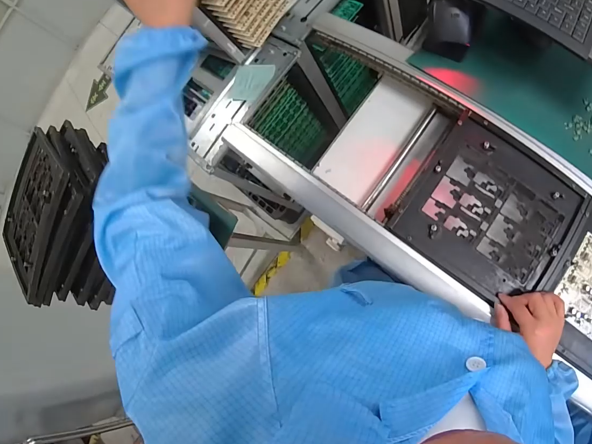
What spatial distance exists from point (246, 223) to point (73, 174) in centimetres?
95.0

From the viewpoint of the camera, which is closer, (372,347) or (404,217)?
(372,347)

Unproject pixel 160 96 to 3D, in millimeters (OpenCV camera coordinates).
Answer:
(-154, -135, 328)

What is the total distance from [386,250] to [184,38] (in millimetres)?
395

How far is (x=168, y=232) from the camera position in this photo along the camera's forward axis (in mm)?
315

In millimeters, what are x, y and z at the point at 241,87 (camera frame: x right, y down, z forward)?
(-123, -288, 670)

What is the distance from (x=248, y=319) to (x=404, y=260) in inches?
11.30

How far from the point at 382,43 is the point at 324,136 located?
0.53 meters

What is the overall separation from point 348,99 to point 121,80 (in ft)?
2.62

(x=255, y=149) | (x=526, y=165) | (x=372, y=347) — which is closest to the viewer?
(x=372, y=347)

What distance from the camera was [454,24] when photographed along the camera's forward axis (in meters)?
0.38

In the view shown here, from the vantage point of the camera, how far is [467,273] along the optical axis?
1.446 feet

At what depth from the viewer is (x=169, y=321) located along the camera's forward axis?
240mm

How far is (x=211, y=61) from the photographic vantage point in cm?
75.2

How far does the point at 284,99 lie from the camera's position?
2.716 feet

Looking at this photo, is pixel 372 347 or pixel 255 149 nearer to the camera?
pixel 372 347

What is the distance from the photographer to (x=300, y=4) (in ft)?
2.13

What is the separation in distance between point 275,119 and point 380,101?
0.33m

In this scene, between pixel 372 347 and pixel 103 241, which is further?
pixel 103 241

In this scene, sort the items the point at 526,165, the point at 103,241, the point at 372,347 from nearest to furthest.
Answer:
1. the point at 372,347
2. the point at 103,241
3. the point at 526,165

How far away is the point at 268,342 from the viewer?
248 mm

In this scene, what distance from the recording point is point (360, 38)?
537 millimetres

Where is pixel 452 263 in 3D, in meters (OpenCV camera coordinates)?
(0.231, 0.067, 0.451)
